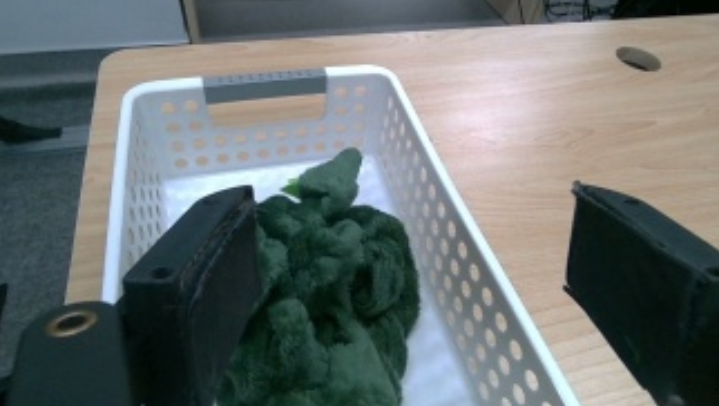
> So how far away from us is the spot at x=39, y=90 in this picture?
I'd estimate 131.1 centimetres.
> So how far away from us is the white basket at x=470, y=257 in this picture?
I'd estimate 24.3 centimetres.
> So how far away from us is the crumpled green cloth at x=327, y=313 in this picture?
I'd estimate 21.9 centimetres.
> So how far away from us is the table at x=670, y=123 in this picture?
I'd estimate 44.7 centimetres.
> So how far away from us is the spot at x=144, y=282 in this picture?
I'd estimate 6.6 centimetres.
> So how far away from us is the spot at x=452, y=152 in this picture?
I'd estimate 39.2 centimetres.
